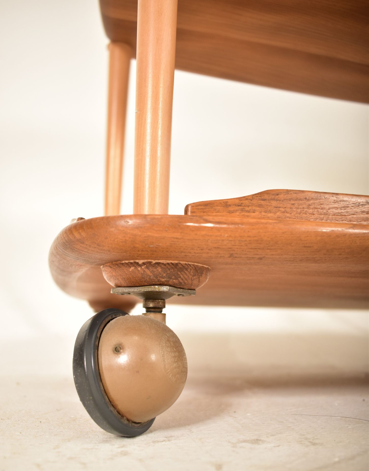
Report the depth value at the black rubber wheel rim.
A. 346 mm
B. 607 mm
A
